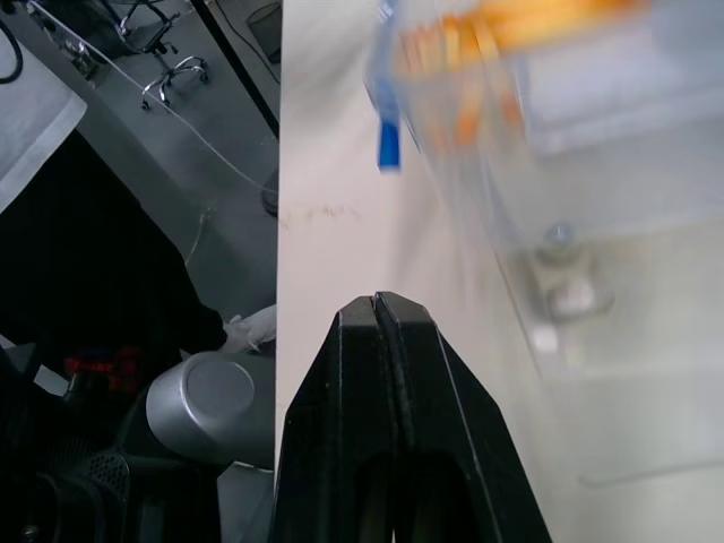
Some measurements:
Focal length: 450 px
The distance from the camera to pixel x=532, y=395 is 15 cm.
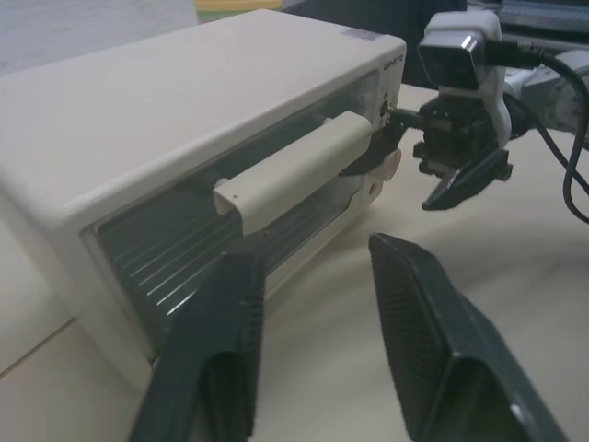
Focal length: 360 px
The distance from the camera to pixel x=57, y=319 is 33 cm.
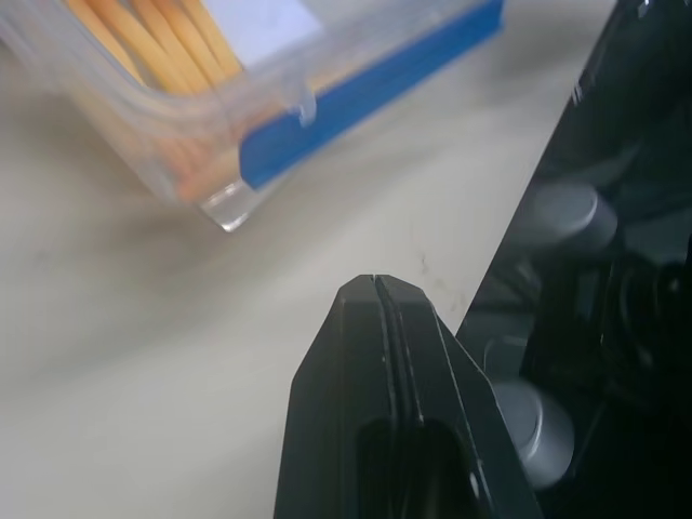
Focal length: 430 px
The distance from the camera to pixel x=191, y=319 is 16 cm.
